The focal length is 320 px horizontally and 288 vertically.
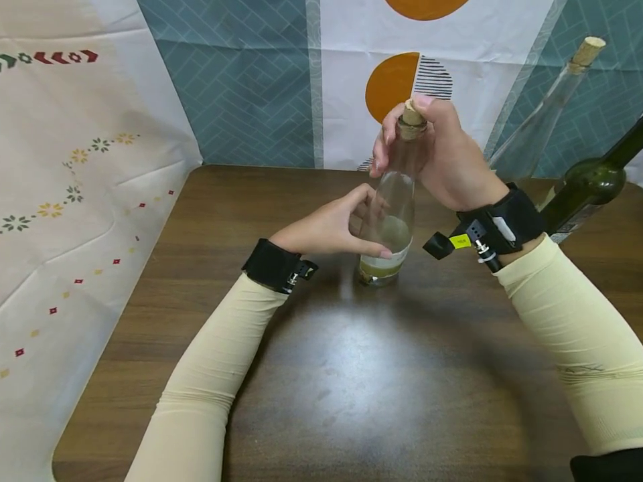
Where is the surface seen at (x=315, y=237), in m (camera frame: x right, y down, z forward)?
(-0.006, -0.004, 0.398)

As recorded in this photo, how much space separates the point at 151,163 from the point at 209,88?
215 millimetres

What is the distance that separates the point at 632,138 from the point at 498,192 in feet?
0.790

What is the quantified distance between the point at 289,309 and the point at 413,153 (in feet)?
1.093

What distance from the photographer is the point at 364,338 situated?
18.76 inches

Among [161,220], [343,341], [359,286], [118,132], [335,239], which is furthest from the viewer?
[161,220]

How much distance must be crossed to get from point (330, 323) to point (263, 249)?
185 mm

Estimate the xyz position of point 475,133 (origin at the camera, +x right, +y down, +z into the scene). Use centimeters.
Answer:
(29.4, -22.8, 57.4)

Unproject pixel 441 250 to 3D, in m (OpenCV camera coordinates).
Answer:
(0.128, 0.011, 0.324)

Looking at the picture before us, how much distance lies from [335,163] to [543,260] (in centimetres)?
48.5

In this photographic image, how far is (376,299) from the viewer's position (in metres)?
0.518

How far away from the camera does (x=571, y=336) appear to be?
10.97 inches

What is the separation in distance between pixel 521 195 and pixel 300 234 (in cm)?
25.0

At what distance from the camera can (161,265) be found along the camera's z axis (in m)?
0.568

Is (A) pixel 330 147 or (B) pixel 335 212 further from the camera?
(A) pixel 330 147

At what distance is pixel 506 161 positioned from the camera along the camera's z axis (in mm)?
460

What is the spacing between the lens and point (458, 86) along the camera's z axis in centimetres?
52.1

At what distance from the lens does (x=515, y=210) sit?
271mm

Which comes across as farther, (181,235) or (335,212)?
(181,235)

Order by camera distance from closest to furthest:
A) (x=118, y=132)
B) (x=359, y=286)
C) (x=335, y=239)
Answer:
(x=335, y=239) → (x=359, y=286) → (x=118, y=132)

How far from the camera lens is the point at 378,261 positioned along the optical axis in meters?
0.449

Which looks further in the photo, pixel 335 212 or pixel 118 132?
pixel 118 132

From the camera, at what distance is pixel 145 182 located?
695 millimetres
